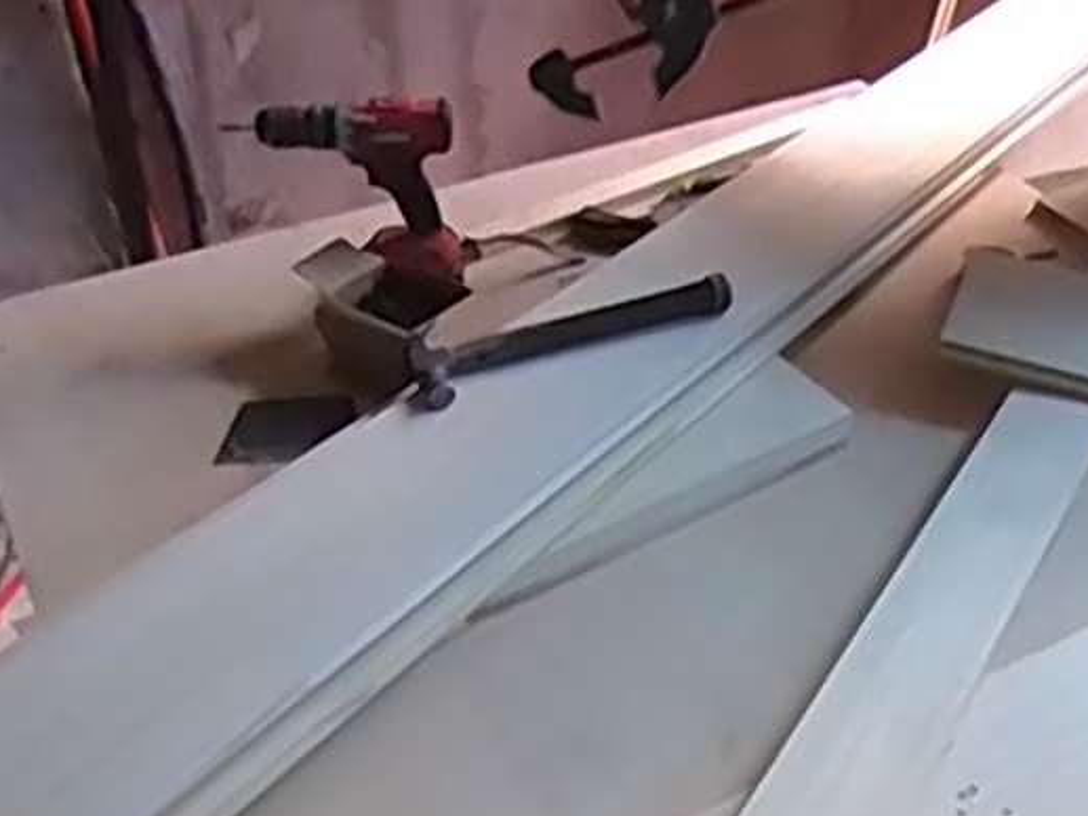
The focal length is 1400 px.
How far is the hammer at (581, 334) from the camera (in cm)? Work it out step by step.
Edges: (409, 372), (731, 304)
Physical span across the line of sight ≈ 30.9 cm
Span in pixels = √((731 - 409)² + (372 - 304)²) = 329 px
Depth = focal length × physical span / span in pixels = 1400 × 30.9 / 329 = 131.5 cm
